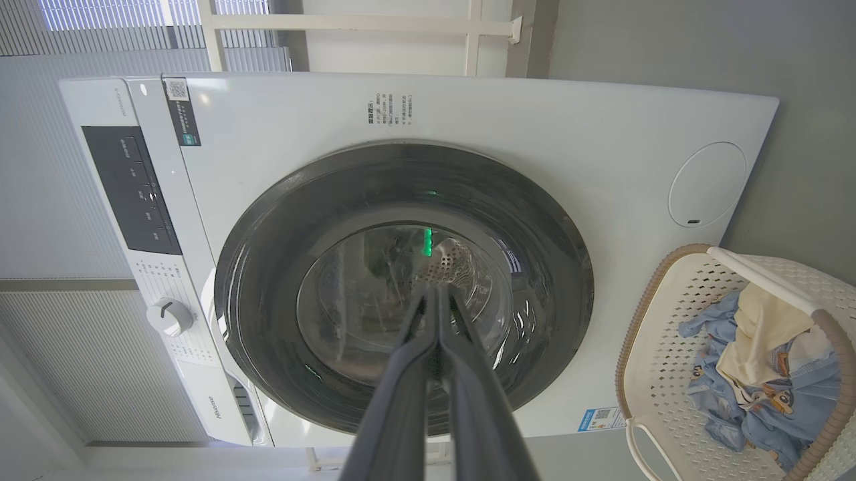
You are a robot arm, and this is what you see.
If this photo were printed across a two-page spread, which page would the basket seen at (x=703, y=271) be on, left or right?
right
Which side of the image centre is crowded by the basket seen at (x=703, y=271), left or right?
right
Reading the photo left to right like a line of English text, do you come to the round knob seen at (x=168, y=314) after or before the photo's centre?
before
On the horizontal interval spanning the centers of the white railing seen at (x=473, y=27) and the round knob seen at (x=168, y=314), which end, left or right, is the white railing seen at (x=473, y=27) at?
right
